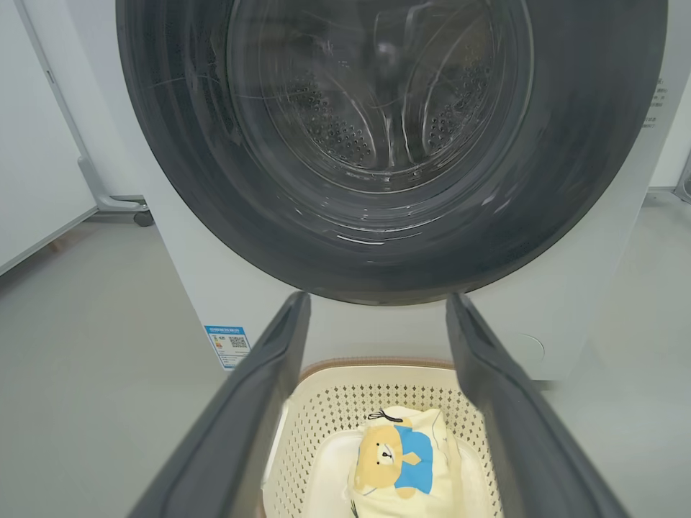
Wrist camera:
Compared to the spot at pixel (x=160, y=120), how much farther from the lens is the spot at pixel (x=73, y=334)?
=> ~446 millimeters
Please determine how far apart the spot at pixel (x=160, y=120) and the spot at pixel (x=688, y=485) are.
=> ~786 millimeters
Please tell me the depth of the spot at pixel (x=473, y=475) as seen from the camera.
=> ~460 millimeters
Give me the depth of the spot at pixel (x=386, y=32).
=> ~339 millimeters
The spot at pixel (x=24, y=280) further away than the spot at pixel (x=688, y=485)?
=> yes
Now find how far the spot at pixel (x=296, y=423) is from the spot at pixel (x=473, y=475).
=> ~245 millimeters
